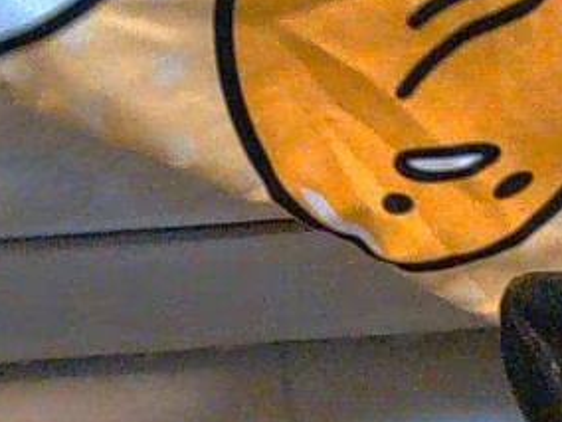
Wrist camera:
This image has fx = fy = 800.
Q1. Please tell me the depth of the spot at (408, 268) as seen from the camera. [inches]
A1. I'd say 11.5 inches.

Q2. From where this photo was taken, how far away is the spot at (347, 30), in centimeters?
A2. Maybe 24.2 centimeters.

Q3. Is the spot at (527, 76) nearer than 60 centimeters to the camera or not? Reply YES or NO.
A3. YES

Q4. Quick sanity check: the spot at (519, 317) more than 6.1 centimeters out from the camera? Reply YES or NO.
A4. YES

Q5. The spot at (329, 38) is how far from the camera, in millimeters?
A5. Somewhere near 243 millimeters.

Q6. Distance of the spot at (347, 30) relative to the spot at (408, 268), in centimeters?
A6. Estimated: 9.3 centimeters.

